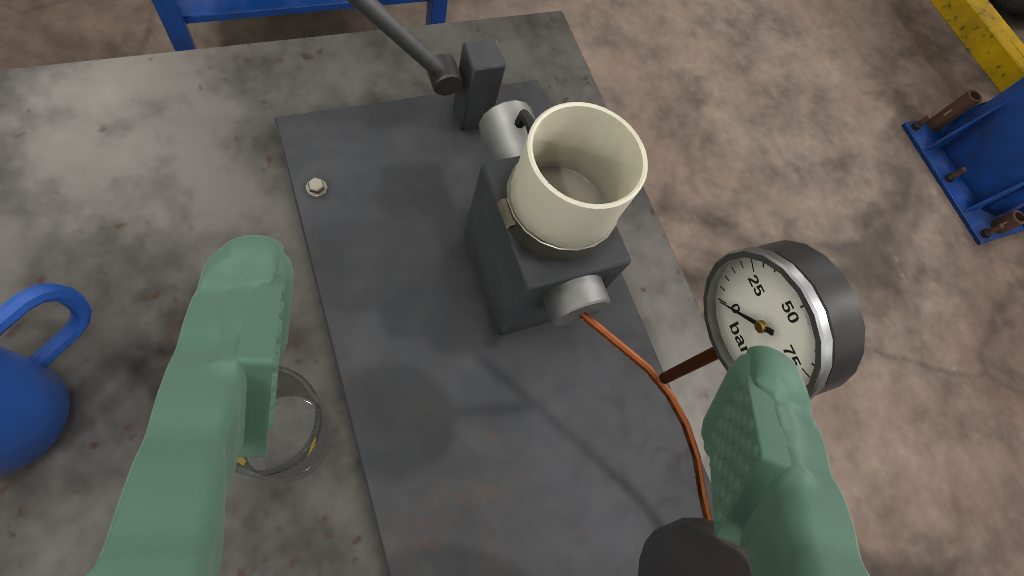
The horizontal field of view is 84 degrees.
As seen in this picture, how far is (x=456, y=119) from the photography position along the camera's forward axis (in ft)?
1.785

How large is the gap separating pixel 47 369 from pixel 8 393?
6.4 centimetres

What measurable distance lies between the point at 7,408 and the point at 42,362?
0.058 m

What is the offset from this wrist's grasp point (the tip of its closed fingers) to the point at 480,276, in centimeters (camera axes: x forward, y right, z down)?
(34.5, -2.7, -2.3)

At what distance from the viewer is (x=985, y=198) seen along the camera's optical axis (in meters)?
1.766

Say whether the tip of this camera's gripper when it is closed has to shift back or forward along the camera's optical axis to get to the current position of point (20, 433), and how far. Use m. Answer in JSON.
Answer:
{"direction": "forward", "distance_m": 0.219}

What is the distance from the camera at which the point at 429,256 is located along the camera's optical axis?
48.7 cm

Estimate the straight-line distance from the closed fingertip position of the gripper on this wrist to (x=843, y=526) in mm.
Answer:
73

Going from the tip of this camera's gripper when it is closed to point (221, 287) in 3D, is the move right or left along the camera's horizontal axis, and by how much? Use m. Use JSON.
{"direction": "left", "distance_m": 0.055}

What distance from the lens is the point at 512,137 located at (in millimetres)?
421

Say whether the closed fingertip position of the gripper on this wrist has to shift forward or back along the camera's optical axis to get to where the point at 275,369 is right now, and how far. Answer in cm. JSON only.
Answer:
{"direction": "back", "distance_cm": 4.1}

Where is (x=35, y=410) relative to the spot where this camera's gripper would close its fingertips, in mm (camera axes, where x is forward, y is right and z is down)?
(227, -303, 65)

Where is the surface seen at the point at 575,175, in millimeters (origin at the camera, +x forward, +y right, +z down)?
(409, 46, -81)

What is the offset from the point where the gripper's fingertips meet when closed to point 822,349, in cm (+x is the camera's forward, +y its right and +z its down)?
(10.2, 12.9, 1.2)

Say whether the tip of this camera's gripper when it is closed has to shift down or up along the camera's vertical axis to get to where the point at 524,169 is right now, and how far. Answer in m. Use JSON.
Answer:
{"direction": "up", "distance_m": 0.083}

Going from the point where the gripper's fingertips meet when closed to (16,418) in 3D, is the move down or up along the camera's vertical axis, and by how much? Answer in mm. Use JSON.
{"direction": "down", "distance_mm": 66}

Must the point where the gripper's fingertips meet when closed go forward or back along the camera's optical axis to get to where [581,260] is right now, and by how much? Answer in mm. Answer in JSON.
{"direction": "forward", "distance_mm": 253}

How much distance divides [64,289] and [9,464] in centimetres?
11.9

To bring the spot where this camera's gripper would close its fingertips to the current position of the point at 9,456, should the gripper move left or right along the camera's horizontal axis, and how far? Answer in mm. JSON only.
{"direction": "left", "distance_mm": 317}

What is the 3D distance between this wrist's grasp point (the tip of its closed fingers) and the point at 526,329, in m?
0.346
